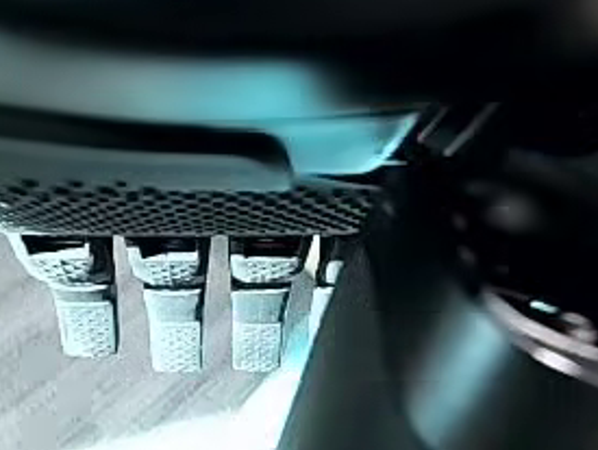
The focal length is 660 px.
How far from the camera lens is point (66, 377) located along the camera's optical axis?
59.6 cm

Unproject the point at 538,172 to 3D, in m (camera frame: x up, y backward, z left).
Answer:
(0.005, -0.069, -0.024)

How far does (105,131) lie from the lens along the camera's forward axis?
61 mm

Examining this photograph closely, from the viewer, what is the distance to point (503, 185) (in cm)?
6.9

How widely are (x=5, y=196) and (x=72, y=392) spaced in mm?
567

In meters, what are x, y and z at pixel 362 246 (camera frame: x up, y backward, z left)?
(-0.003, -0.075, -0.007)

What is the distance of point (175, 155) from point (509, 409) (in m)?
0.04

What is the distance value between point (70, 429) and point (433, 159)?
59.1 centimetres

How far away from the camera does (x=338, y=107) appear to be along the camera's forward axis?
0.06 m

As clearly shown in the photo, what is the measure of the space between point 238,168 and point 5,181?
0.086ft

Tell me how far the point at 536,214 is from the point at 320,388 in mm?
29

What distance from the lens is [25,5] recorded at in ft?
0.16

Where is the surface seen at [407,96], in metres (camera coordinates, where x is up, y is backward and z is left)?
(0.011, -0.061, -0.010)

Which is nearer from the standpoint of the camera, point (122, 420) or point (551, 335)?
point (551, 335)

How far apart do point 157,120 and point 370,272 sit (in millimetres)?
27

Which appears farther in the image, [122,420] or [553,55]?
[122,420]

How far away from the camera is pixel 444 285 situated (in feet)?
0.20

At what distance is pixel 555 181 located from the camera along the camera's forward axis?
0.07 metres

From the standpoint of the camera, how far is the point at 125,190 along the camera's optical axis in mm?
76

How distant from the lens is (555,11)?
5.4 centimetres
